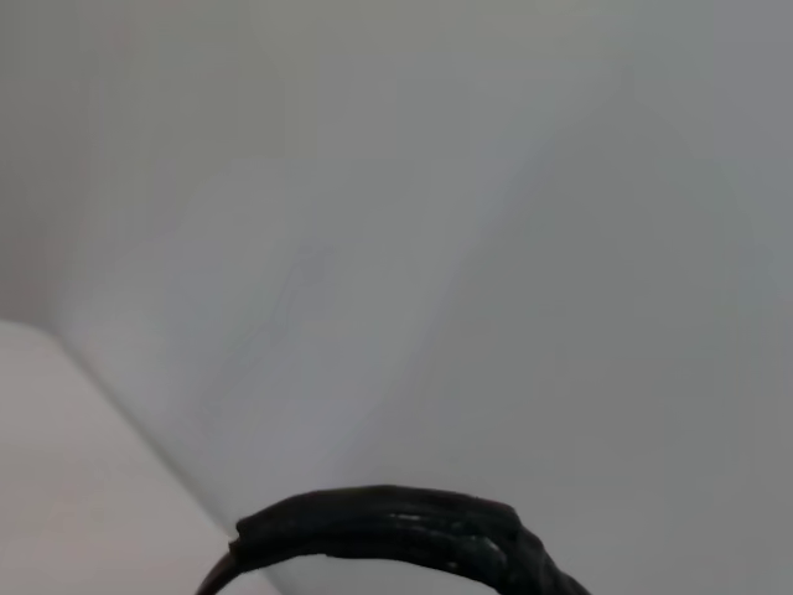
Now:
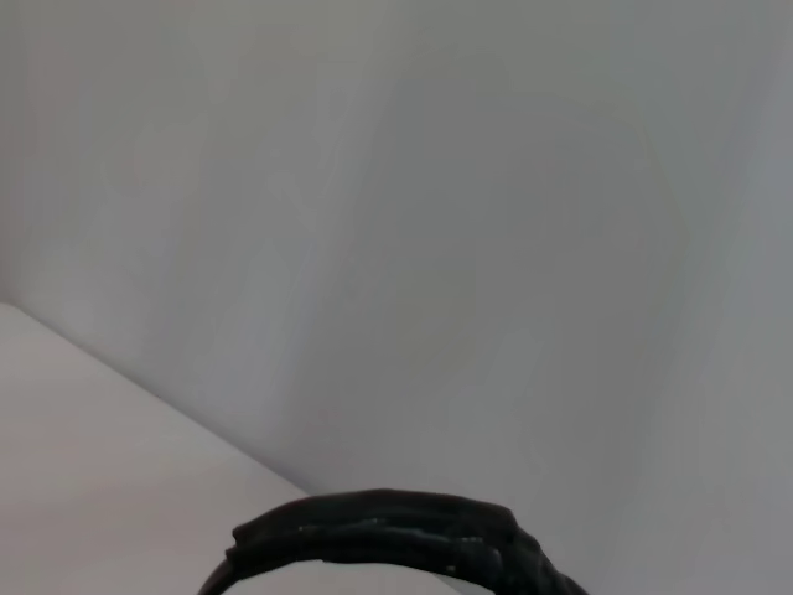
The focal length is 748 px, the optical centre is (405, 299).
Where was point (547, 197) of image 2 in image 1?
[666, 385]
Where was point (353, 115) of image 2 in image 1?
[458, 237]
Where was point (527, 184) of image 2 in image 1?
[645, 363]
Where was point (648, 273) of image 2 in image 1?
[776, 507]
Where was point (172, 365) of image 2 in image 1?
[205, 446]
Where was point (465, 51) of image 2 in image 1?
[598, 201]
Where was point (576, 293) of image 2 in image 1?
[683, 503]
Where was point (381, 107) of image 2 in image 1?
[491, 236]
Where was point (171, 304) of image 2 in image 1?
[218, 381]
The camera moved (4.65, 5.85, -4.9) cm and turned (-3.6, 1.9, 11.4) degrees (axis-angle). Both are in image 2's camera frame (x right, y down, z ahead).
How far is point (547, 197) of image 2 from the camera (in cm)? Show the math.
In image 1: (666, 385)
Lens distortion: small
Corrected for the turn = (666, 385) rotated by (3.6, -1.9, -11.4) degrees = (645, 287)
Shift in x = 645 − 547 = 98 px
Pixels from centre = 645 − 405 = 240 px
Depth = (focal length × move right − pixels from centre × move ahead) ÷ shift = (748 × 4.65 − 240 × (-4.9)) ÷ 98 = (3478.2 − (-1176)) ÷ 98 = 4654.2 ÷ 98 = 47.5 cm
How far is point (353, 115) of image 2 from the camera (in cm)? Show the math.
In image 1: (458, 237)
Lens distortion: small
Corrected for the turn = (458, 237) rotated by (3.6, -1.9, -11.4) degrees = (416, 183)
Shift in y = 183 − 115 = 68 px
Pixels from centre = 183 − 299 = -116 px
Depth = (focal length × move down − pixels from centre × move ahead) ÷ shift = (748 × 5.85 − (-116) × (-4.9)) ÷ 68 = (4375.8 − 568.4) ÷ 68 = 3807.4 ÷ 68 = 56.0 cm
